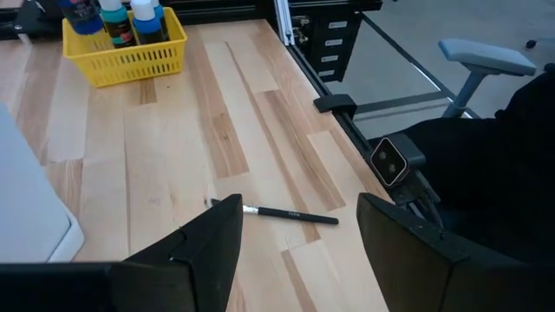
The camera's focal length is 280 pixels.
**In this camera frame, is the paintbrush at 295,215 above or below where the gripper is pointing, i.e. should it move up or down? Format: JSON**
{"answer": "down"}

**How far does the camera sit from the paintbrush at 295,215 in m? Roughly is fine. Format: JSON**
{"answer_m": 0.29}

